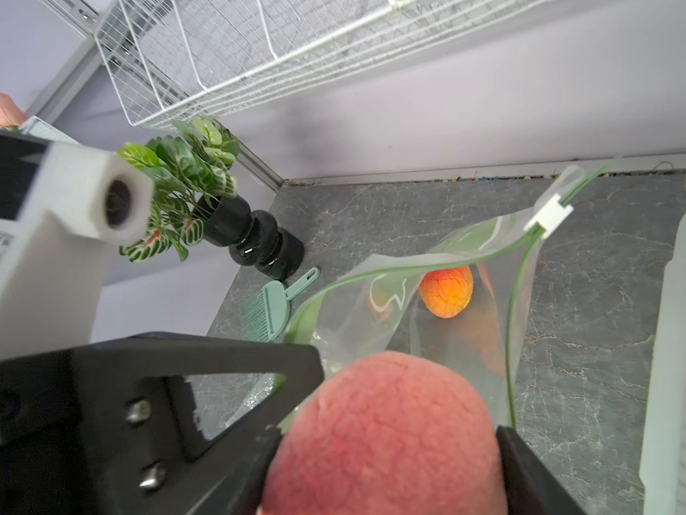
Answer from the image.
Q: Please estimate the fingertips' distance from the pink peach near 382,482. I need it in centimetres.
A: about 2.7 cm
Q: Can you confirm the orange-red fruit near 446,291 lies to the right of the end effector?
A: yes
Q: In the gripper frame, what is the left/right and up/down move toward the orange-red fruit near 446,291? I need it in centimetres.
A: right 6.4 cm, then down 8.1 cm
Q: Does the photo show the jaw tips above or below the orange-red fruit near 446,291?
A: below
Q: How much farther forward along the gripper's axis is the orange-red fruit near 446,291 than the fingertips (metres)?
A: about 0.232 m
